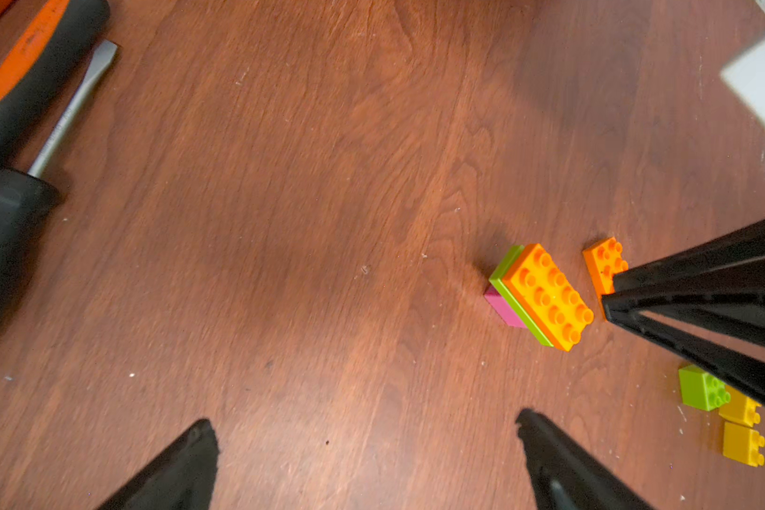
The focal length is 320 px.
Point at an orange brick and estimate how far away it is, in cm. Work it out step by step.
Position in the image: (535, 280)
Endpoints: (517, 257), (580, 337)
Span in pixels = √((580 - 517)² + (337 - 257)²) = 102 px
Real span ≈ 6.7 cm
Depth = focal length · real span / span in pixels = 320 · 6.7 / 102 = 21.0 cm
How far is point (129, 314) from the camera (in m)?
0.161
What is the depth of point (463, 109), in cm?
24.3
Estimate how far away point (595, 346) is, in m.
0.269
